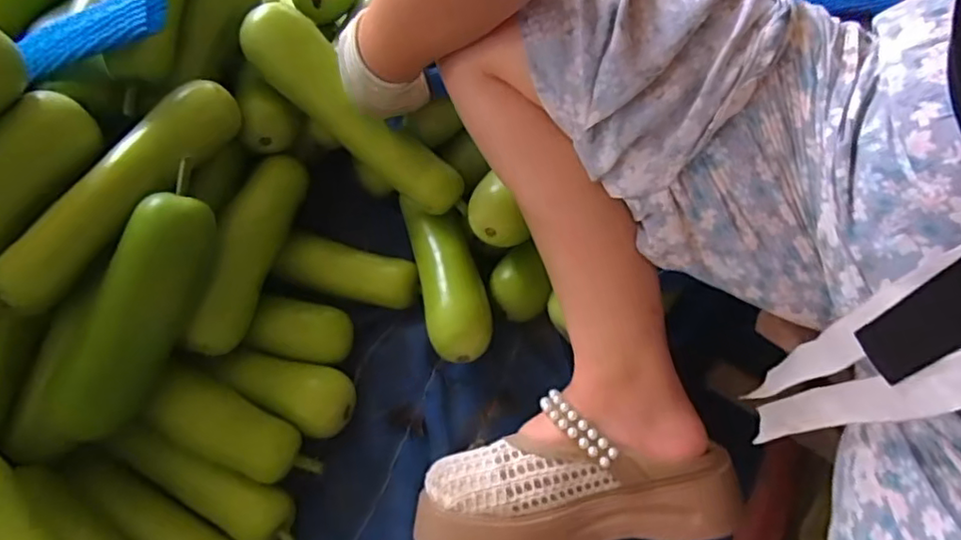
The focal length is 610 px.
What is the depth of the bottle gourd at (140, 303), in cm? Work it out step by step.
Opposite edges: (195, 198), (70, 444)
True size ≈ 22.1 cm
Size in pixels = √((195 − 70)² + (444 − 198)²) = 276 px
Depth = focal length × true size / size in pixels = 610 × 22.1 / 276 = 48.8 cm
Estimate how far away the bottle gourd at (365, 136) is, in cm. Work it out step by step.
Opposite edges: (251, 10), (447, 213)
True size ≈ 27.6 cm
Size in pixels = √((447 − 251)² + (213 − 10)²) = 282 px
Depth = focal length × true size / size in pixels = 610 × 27.6 / 282 = 59.7 cm
